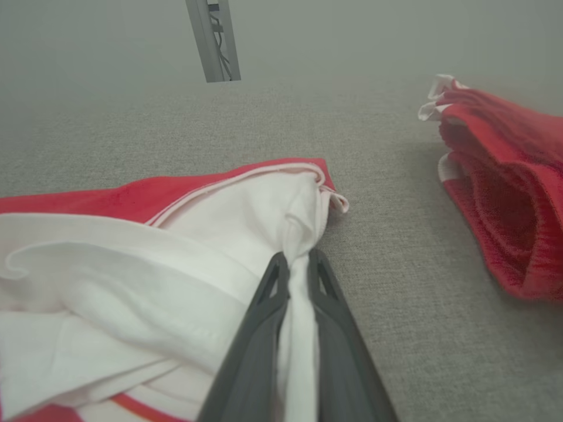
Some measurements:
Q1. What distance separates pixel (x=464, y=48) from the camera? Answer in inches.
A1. 22.7 inches

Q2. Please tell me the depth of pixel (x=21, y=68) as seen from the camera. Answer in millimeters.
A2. 587 millimeters

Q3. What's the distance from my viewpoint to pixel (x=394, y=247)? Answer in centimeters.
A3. 14.2 centimeters

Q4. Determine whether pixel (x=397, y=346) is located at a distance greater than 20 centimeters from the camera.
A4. no

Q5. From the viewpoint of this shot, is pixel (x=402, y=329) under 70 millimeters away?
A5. no

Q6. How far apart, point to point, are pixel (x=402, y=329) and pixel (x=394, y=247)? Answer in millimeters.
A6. 43 millimeters

